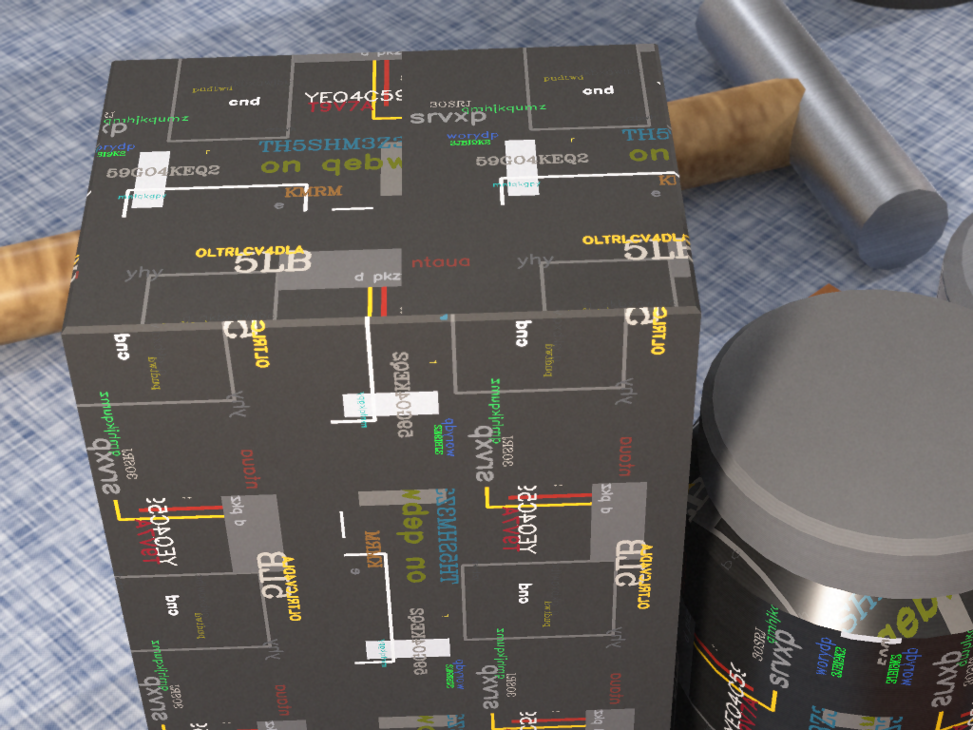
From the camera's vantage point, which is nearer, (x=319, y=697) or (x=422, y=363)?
(x=422, y=363)

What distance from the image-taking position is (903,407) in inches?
13.95

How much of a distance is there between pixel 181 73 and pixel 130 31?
0.303 metres

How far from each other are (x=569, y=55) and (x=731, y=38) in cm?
25.6

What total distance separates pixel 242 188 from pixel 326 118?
0.022 meters

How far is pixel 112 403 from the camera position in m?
0.304

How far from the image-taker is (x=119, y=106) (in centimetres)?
33.4

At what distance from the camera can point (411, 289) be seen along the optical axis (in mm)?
299

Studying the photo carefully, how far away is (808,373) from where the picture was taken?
36.1 cm

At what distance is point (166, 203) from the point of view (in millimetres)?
315

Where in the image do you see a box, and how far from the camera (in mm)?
(391, 386), 303 mm

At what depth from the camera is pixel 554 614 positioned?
34.1 centimetres

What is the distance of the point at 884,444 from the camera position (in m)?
0.348

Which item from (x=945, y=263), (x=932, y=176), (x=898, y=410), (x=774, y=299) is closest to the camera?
(x=898, y=410)

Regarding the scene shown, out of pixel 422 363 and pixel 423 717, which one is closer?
pixel 422 363

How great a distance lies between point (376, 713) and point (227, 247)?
0.321 feet

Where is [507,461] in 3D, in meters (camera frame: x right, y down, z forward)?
(0.003, 0.015, 0.315)

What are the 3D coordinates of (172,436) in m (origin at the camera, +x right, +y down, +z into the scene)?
(-0.049, 0.011, 0.309)
